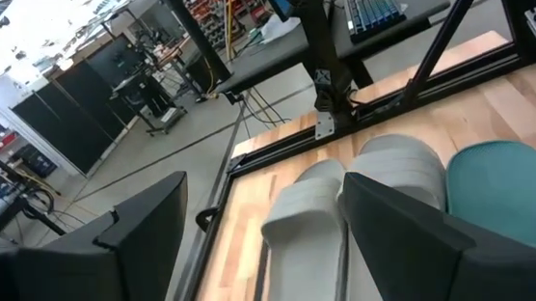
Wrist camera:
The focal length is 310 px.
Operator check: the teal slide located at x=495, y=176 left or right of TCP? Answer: Right
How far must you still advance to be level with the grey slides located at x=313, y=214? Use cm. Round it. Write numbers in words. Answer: Twenty-one centimetres
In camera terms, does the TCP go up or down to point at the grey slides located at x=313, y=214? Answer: Down
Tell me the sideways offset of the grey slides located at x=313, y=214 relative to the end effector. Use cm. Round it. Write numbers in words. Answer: Eight centimetres to the right
